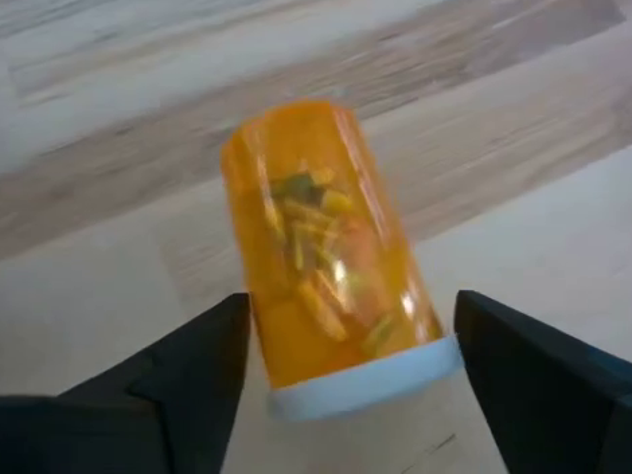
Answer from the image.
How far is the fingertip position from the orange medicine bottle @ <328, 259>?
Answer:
2.2 cm
